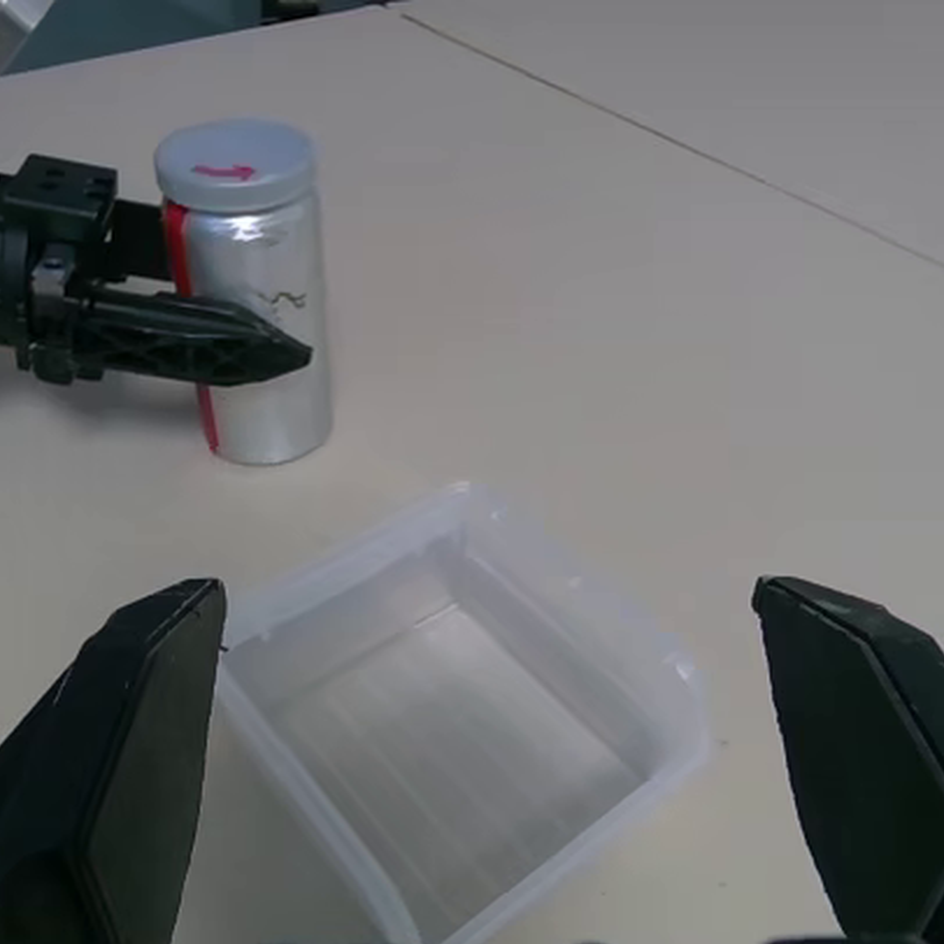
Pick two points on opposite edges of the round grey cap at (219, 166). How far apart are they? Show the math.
Actual size: about 5.2 cm
Edge pixels: (156, 166), (312, 166)
Size in pixels = 312 - 156 = 156 px
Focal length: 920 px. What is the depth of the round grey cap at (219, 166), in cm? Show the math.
Distance = focal length * actual size / size in pixels = 920 * 5.2 / 156 = 30.7 cm
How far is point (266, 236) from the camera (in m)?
0.31
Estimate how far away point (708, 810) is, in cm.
26.2
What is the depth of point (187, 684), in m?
0.11
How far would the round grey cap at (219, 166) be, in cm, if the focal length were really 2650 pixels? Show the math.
Distance = focal length * actual size / size in pixels = 2650 * 5.2 / 156 = 88.3 cm
